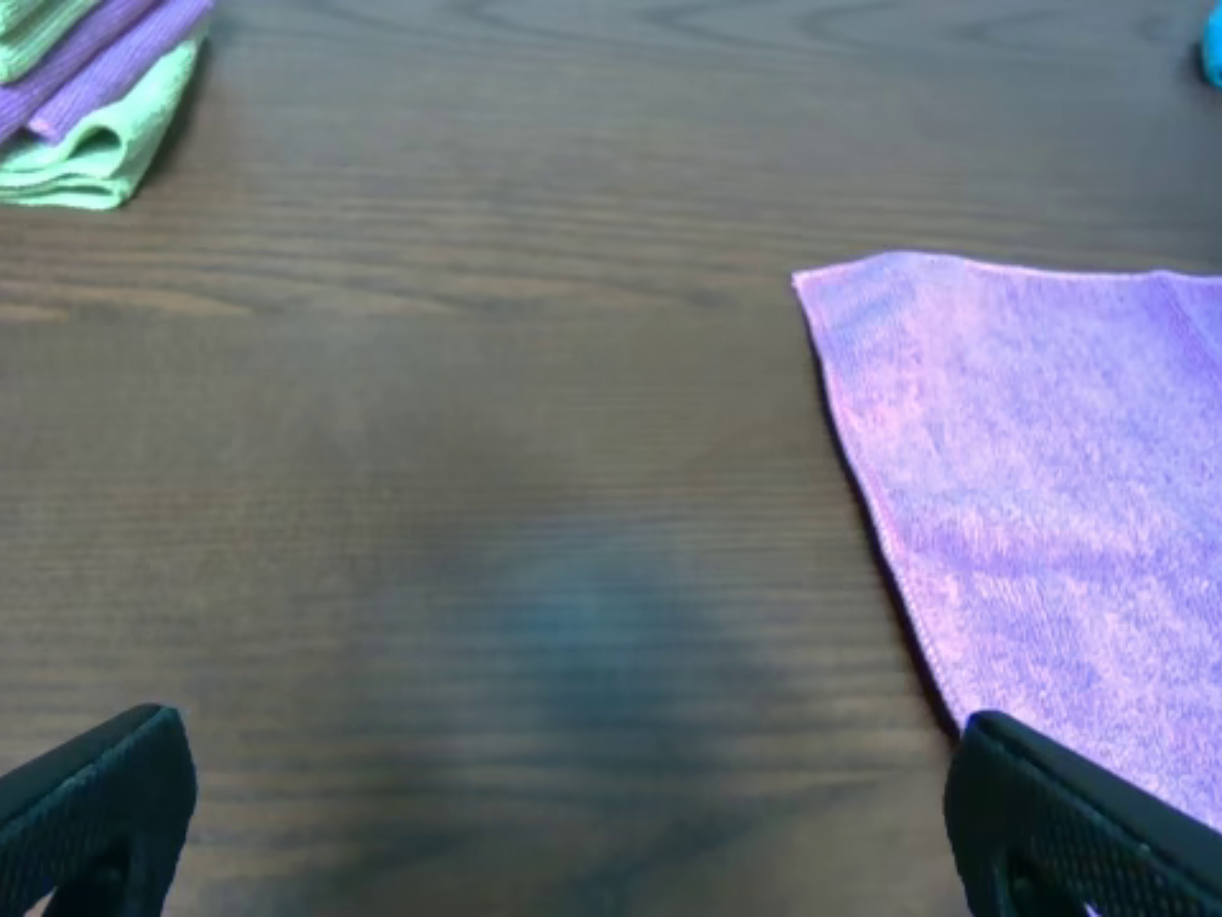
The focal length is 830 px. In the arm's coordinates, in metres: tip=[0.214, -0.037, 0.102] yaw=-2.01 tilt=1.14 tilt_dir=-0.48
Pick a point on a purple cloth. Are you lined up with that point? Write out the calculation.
Purple cloth: at (1103, 424)
Spot straight below the gripper: below the image
Offset right in the image ≈ 0.213 m
Offset up in the image ≈ 0.172 m
Image right, in the arm's axes = (cos(yaw), sin(yaw)) = (cos(-2.01), sin(-2.01)) = (-0.425, -0.905)
Image up, in the arm's axes = (-sin(yaw), cos(yaw)) = (0.905, -0.425)
Move = offset right · image right + offset up · image up = 0.213 · (-0.425, -0.905) + 0.172 · (0.905, -0.425) = (0.065, -0.266) m
New position = tip + move = (0.214, -0.037) + (0.065, -0.266) = (0.279, -0.303) m
Distance to move = √(0.065² + (-0.266)²) = 0.274 m
Lined up (within 0.02 m)? 0.274 ≥ 0.02, so no
